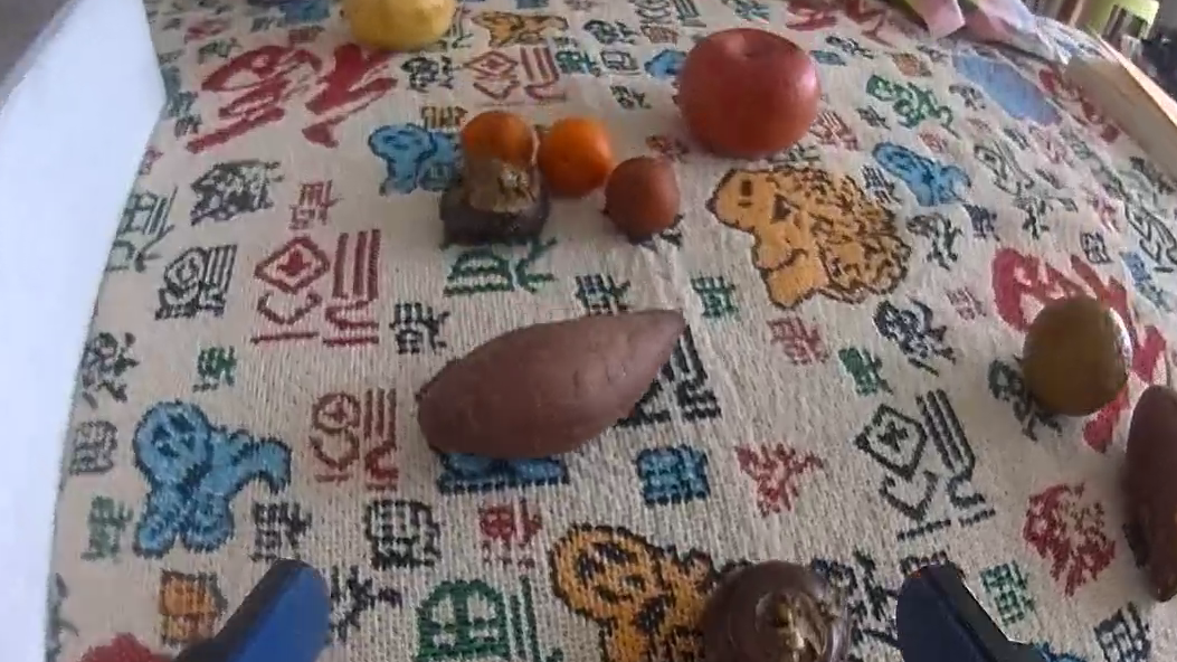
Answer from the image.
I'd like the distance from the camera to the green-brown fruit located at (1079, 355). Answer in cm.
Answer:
21.6 cm.
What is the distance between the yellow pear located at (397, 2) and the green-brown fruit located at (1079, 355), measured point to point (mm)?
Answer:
366 mm.
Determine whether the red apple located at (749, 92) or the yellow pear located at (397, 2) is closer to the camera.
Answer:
The red apple.
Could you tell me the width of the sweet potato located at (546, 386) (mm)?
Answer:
38 mm.
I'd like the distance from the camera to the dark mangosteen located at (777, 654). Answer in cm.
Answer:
15.4 cm.
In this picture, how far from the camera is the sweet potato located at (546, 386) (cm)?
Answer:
18.9 cm.
